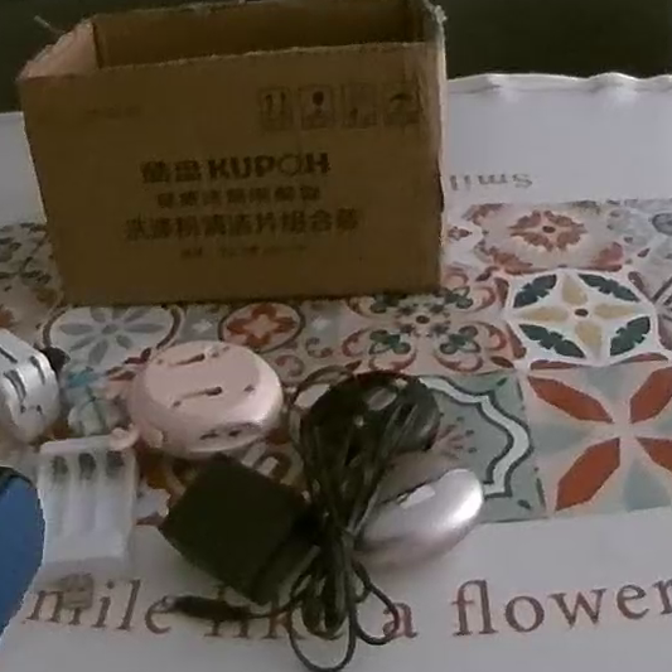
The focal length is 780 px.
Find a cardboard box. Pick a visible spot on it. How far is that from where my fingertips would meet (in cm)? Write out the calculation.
Where the fingertips would meet: at (366, 462), depth ≈ 12.9 cm
Cardboard box: at (254, 150), depth ≈ 39.9 cm
Forward = object depth - fingertip depth = 39.9 - 12.9 = 27.0 cm
Right of the fingertips ≈ -5.6 cm
Down from the fingertips ≈ -8.7 cm
Distance = sqrt(forward^2 + right^2 + down^2) = sqrt(27.0^2 + (-5.6)^2 + (-8.7)^2) = 28.9 cm
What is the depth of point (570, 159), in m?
0.61
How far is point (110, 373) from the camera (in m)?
0.41
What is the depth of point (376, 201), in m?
0.42
